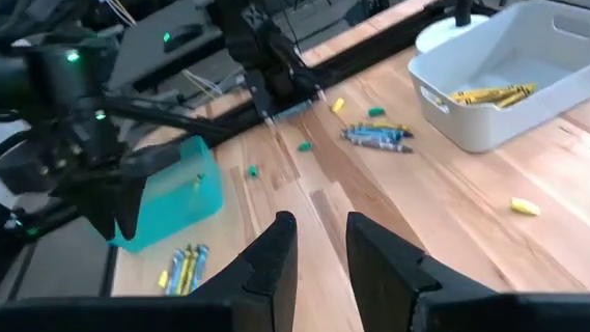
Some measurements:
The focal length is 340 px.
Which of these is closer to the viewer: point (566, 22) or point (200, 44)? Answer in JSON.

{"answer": "point (566, 22)"}

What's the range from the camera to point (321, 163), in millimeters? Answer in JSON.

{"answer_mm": 498}

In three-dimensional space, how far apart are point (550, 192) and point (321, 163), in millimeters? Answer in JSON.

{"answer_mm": 273}

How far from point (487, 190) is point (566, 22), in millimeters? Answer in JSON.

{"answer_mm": 240}

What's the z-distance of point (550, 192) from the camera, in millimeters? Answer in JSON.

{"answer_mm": 341}

